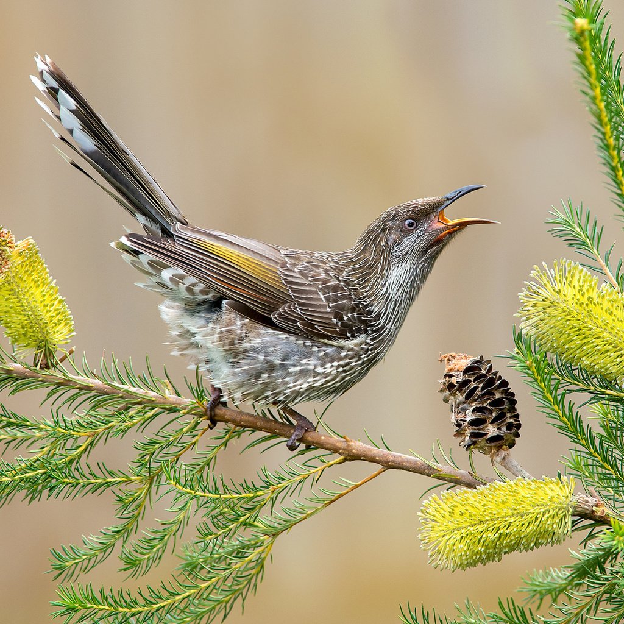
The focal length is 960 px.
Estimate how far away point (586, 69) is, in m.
0.366
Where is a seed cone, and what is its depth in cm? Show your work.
Location: (479, 403)
Endpoints: (453, 353), (501, 448)
Span in pixels = √((501 - 453)² + (448 - 353)²) = 106 px
Real span ≈ 5.3 cm
Distance = focal length × real span / span in pixels = 960 × 5.3 / 106 = 48.0 cm
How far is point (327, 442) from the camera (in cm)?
54.6
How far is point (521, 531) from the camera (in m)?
0.407
